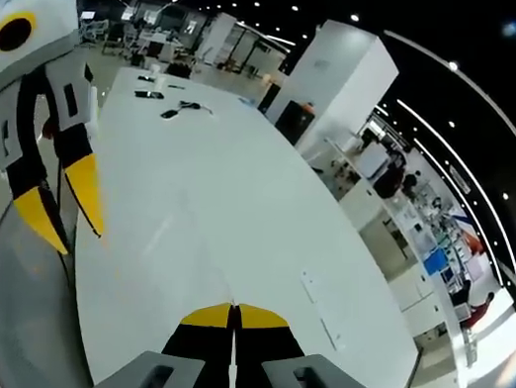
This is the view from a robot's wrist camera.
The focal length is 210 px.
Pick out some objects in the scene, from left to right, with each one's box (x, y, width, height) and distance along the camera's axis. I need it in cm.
1. black office chair: [130, 52, 14, 15], 365.3 cm
2. black office chair: [166, 62, 26, 17], 403.0 cm
3. white pillar: [196, 13, 40, 50], 513.8 cm
4. white pillar: [266, 21, 132, 131], 207.7 cm
5. white cabinet: [339, 180, 45, 52], 213.9 cm

